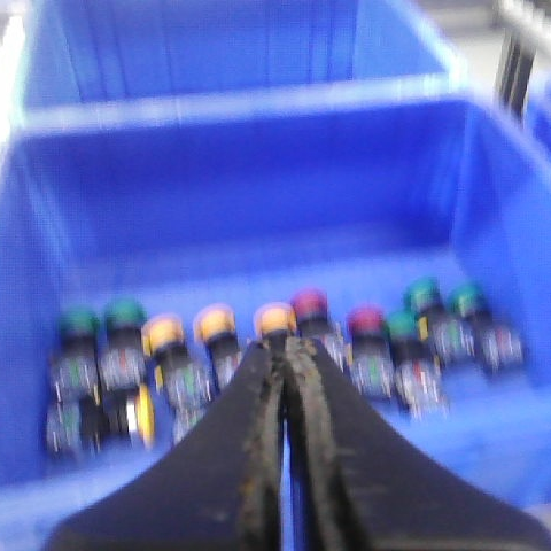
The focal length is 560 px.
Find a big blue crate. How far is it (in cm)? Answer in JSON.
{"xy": [95, 51], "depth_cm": 76.6}
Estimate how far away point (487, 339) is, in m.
0.48
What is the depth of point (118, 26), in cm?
75.1
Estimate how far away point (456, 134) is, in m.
0.55
